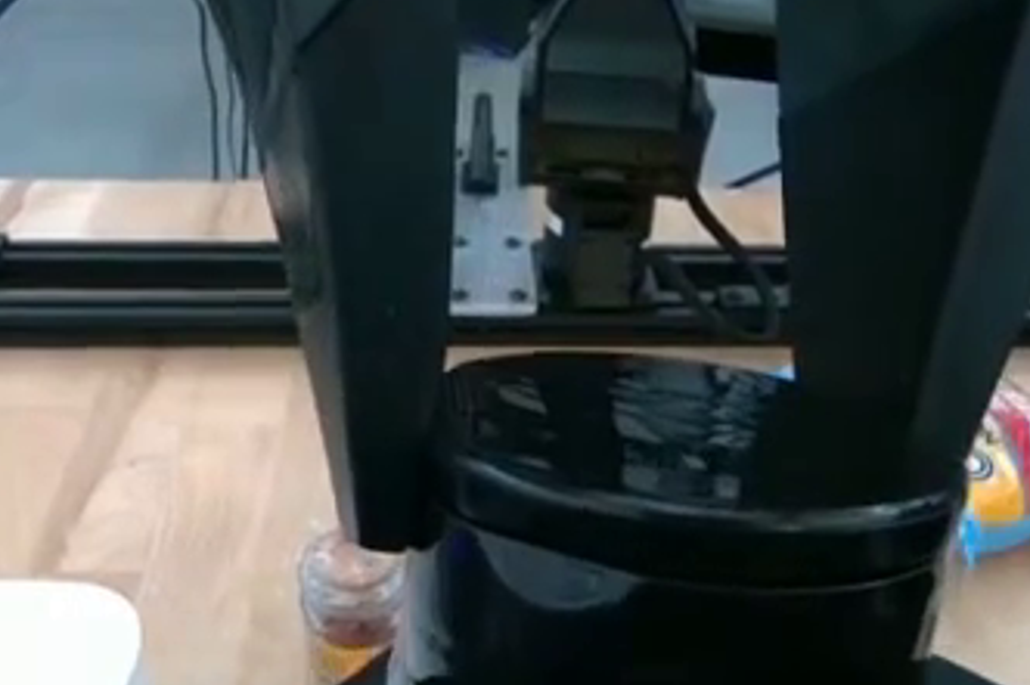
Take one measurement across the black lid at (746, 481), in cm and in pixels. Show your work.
True size ≈ 3.8 cm
Opposite edges: (440, 426), (952, 519)
Size in pixels = √((952 − 440)² + (519 − 426)²) = 520 px
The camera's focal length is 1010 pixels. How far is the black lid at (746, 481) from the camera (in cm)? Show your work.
Distance from the camera = focal length × true size / size in pixels = 1010 × 3.8 / 520 = 7.4 cm
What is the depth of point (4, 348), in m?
0.51
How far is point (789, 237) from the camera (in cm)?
11.4
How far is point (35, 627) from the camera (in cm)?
28.6
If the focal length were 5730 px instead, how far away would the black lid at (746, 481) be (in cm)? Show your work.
Distance from the camera = focal length × true size / size in pixels = 5730 × 3.8 / 520 = 41.9 cm
